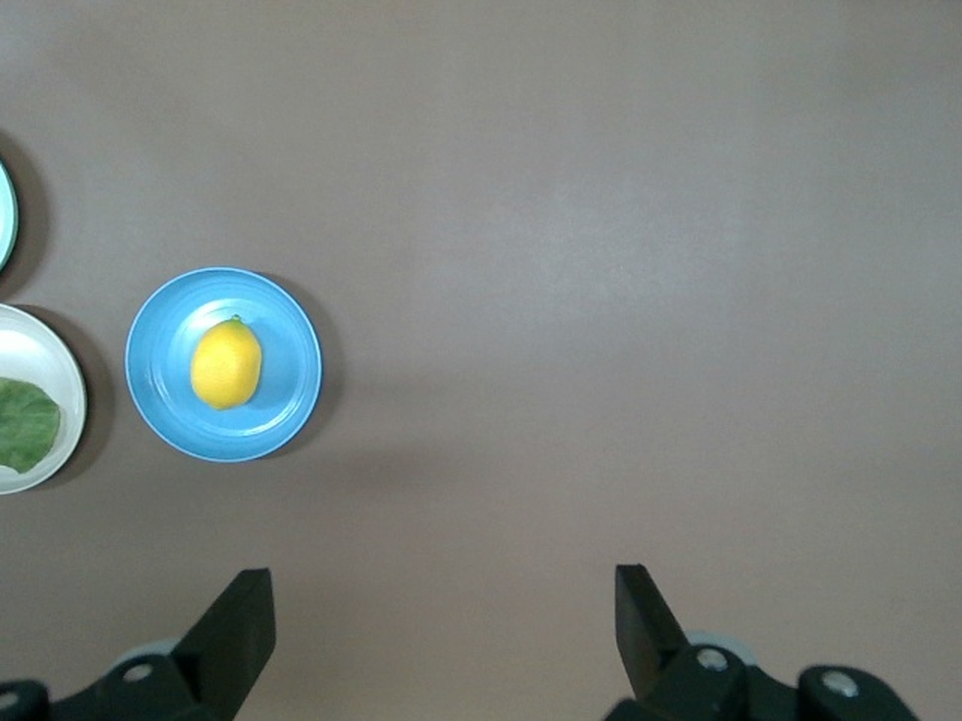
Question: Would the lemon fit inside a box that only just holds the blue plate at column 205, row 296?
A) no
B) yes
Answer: B

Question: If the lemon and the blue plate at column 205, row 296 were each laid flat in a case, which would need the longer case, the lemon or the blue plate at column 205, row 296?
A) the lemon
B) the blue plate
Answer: B

